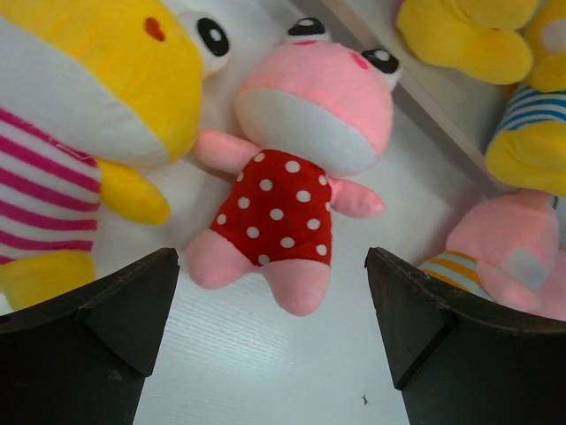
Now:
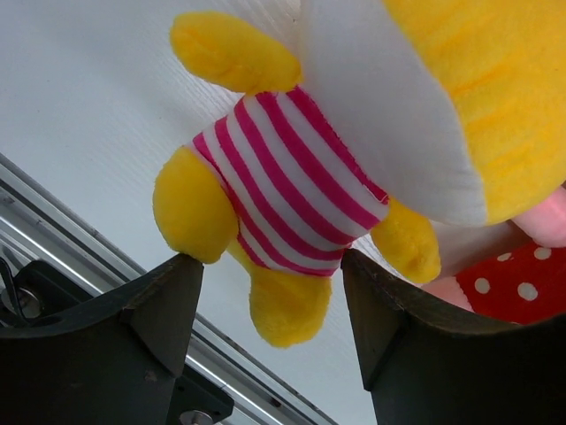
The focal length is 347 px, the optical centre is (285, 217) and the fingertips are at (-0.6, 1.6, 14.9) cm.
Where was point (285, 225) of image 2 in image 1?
[19, 209]
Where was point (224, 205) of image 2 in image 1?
out of view
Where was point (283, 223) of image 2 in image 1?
[16, 208]
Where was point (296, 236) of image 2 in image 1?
[37, 216]
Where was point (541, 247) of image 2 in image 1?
[239, 174]
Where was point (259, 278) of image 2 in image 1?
[11, 274]
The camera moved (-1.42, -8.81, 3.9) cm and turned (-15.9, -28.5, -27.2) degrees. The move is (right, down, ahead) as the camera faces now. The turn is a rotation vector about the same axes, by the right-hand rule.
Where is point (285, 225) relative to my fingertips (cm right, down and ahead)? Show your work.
In image 1: (19, 209)
Lens distortion: small
Corrected for the turn = (19, 209) rotated by (15.9, 28.5, 27.2) degrees = (264, 51)
Parallax in y = 51 - 225 = -174 px
Pixels from centre = 51 - 217 = -166 px
Depth = (focal length * move down - pixels from centre * move ahead) / parallax = (347 * (-8.81) - (-166) * 3.9) / (-174) = (-3057.07 - (-647.4)) / (-174) = -2409.67 / (-174) = 13.8 cm
Right of the camera = (x - centre x) * depth / focal length = (285 - 285) * 13.8 / 347 = 0.0 cm
Down from the camera = (y - centre y) * depth / focal length = (225 - 217) * 13.8 / 347 = 0.3 cm
From the fingertips = (right, down, depth) - fingertips = (0.0, 0.3, 13.8) - (-0.6, 1.6, 14.9) = (0.6, -1.3, -1.1) cm
Between the fingers? maybe
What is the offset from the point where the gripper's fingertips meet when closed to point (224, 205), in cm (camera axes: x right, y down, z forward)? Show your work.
In image 1: out of view, so can't triangulate
Estimated depth ~ 13.1 cm
Right of the camera = (x - centre x) * depth / focal length = (224 - 285) * 13.1 / 347 = -2.3 cm
Down from the camera = (y - centre y) * depth / focal length = (205 - 217) * 13.1 / 347 = -0.5 cm
From the fingertips = (right, down, depth) - fingertips = (-2.3, -0.5, 13.1) - (-0.6, 1.6, 14.9) = (-1.7, -2.1, -1.8) cm
Between the fingers? no
